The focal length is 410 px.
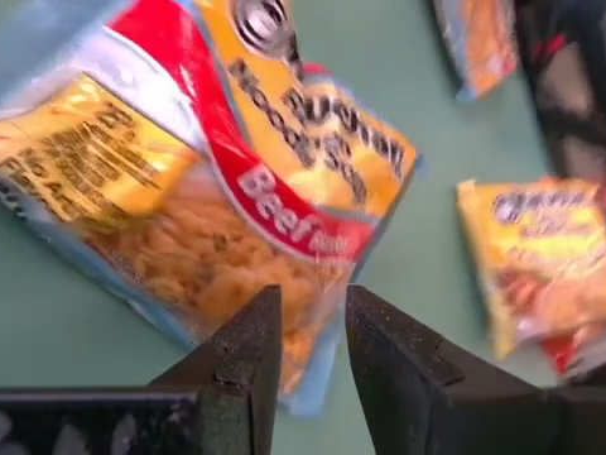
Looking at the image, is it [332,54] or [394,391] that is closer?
[394,391]

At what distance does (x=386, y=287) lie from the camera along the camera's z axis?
0.22 m

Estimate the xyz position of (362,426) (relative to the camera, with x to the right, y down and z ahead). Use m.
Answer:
(0.027, 0.091, 0.188)

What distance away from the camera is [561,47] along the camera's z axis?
1.400 feet

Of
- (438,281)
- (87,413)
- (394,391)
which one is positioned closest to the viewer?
(87,413)

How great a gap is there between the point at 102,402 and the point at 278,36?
0.11 meters

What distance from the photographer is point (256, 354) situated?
0.07 metres

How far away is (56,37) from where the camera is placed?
0.300 feet

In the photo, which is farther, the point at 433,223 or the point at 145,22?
the point at 433,223

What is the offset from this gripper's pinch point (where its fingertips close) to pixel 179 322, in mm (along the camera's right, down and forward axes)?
(-38, 7, 5)

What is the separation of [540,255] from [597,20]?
0.26m

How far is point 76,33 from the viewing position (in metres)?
0.09

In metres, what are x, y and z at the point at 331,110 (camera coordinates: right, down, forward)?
(0.008, -0.035, 0.124)

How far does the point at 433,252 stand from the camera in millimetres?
262

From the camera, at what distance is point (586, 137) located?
0.44 m

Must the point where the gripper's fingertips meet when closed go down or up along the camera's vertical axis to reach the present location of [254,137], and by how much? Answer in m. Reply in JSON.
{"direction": "up", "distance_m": 0.043}

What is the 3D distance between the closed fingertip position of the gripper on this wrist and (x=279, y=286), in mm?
11

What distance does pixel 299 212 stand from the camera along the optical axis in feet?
0.36

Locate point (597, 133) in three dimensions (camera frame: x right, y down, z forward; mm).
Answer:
(299, -96, 433)

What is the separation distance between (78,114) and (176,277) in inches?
1.76

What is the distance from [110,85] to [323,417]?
14.8 cm

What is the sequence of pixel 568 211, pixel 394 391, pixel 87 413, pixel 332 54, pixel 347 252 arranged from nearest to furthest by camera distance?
pixel 87 413 < pixel 394 391 < pixel 347 252 < pixel 332 54 < pixel 568 211

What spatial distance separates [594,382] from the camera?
1.683ft

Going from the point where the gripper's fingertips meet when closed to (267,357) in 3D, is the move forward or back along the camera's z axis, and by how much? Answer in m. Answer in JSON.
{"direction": "back", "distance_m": 0.038}

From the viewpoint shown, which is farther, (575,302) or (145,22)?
(575,302)

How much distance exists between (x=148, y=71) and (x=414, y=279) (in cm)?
19.1
